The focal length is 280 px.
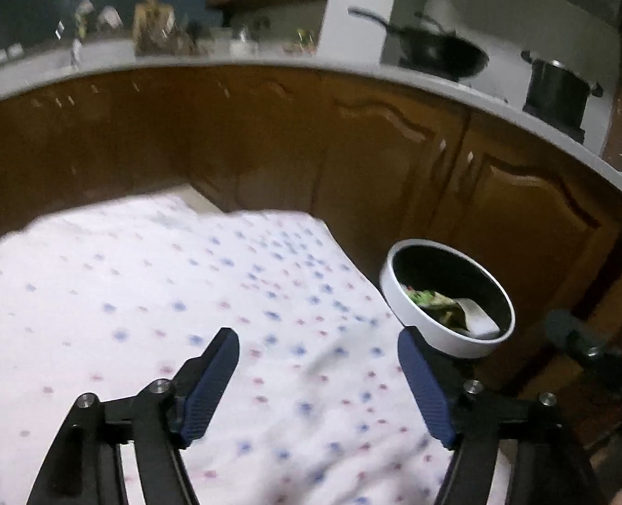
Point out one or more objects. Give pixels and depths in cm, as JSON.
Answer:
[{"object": "trash bin", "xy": [448, 299], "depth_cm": 31.8}, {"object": "dotted cloth", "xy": [193, 301], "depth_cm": 27.6}]

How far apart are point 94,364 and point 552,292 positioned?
82.8 centimetres

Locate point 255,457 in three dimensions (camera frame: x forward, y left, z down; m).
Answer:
(0.161, 0.041, 0.148)

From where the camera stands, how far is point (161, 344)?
225 millimetres

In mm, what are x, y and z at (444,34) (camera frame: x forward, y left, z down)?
(579, -391, -656)

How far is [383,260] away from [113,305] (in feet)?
2.33

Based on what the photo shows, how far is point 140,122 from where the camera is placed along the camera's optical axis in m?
1.15

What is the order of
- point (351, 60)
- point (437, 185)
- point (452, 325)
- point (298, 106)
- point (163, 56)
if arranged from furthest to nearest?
point (163, 56), point (351, 60), point (298, 106), point (437, 185), point (452, 325)

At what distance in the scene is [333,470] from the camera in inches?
6.22

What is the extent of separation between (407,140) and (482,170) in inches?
8.01

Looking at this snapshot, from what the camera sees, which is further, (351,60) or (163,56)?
(163,56)

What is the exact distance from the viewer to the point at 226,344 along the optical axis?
10.1 centimetres

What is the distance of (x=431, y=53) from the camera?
656mm

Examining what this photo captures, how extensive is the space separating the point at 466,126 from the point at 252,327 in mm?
604

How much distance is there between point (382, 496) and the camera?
143 mm

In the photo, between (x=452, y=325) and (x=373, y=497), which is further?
(x=452, y=325)

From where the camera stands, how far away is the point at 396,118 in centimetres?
63.4

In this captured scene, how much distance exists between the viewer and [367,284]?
345 millimetres
